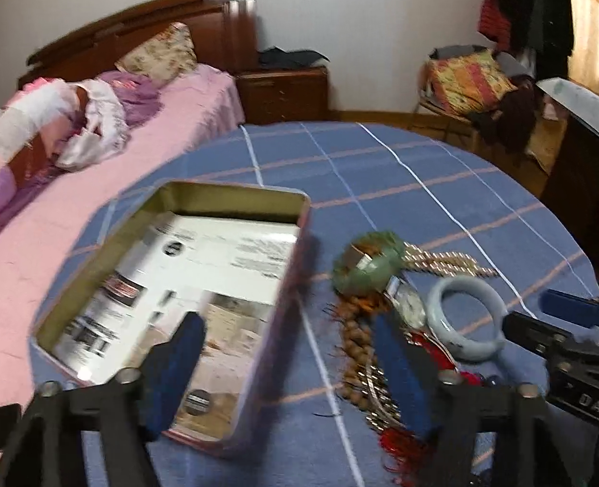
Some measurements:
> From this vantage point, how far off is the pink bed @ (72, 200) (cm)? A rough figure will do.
Depth: 60cm.
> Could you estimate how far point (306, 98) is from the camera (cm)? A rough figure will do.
Somewhere near 157cm.
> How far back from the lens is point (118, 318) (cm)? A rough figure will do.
Roughly 19cm.
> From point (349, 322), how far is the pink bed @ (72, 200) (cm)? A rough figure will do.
About 76cm.
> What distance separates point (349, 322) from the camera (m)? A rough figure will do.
Roughly 0.19m.
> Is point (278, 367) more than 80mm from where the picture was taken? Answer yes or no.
yes
